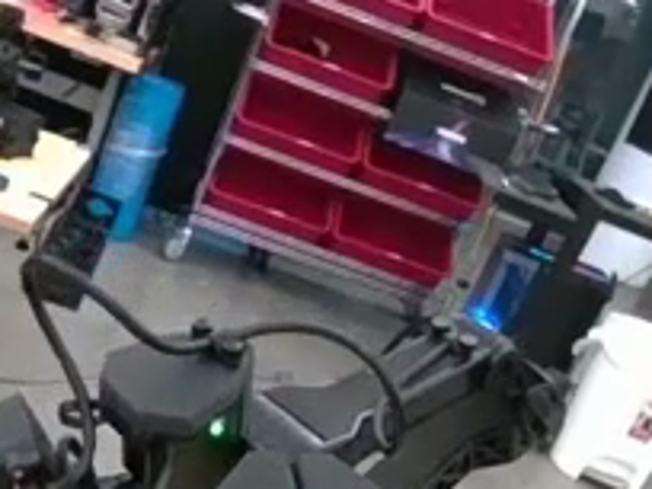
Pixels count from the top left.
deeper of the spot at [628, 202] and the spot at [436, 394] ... the spot at [628, 202]
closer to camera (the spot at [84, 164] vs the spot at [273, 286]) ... the spot at [84, 164]
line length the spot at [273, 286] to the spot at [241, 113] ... 77 centimetres
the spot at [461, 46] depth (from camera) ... 440 centimetres
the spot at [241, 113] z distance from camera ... 445 centimetres
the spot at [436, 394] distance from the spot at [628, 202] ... 358 centimetres
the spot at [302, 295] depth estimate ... 459 centimetres
